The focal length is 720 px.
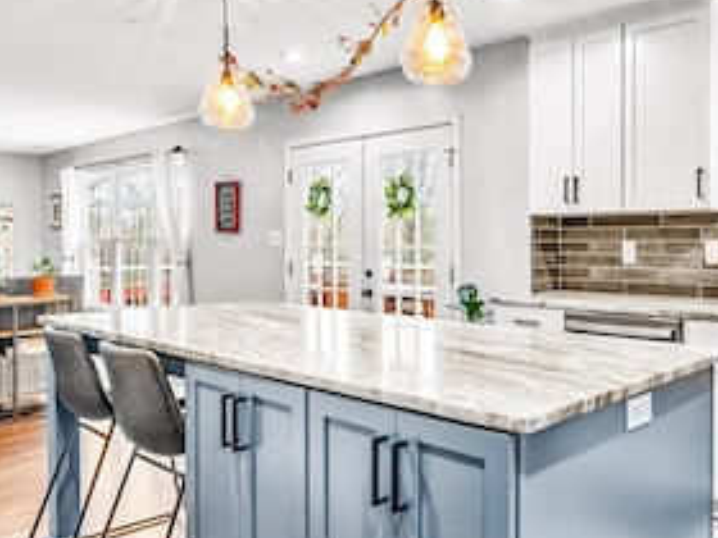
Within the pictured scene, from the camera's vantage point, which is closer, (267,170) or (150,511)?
(150,511)

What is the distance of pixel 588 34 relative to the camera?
12.0 ft

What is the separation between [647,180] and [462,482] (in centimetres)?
251

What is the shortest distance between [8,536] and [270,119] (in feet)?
12.0

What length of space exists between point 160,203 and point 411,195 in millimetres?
3328

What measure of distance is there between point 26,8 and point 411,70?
272 cm

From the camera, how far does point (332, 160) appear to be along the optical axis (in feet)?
18.2

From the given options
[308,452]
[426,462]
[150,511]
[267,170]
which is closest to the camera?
[426,462]

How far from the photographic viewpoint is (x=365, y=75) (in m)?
5.23

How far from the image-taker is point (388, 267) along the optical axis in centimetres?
518

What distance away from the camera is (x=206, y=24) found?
4.18 metres

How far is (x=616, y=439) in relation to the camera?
59.8 inches

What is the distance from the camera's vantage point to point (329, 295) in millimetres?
5693

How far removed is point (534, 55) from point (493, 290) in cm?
142

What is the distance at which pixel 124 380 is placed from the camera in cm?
234

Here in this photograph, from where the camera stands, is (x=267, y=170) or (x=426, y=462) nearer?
(x=426, y=462)

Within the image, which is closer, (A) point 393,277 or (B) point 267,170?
(A) point 393,277

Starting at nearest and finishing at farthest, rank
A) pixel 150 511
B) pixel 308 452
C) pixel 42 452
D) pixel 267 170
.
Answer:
pixel 308 452, pixel 150 511, pixel 42 452, pixel 267 170

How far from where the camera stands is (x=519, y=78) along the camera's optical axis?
163 inches

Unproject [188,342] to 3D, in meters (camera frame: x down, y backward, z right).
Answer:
(0.21, -2.32, -0.48)

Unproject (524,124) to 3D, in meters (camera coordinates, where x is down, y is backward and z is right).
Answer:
(-0.86, -4.13, 0.99)

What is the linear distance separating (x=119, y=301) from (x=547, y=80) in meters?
5.02

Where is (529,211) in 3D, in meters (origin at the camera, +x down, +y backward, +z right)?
(-0.34, -4.05, 1.00)
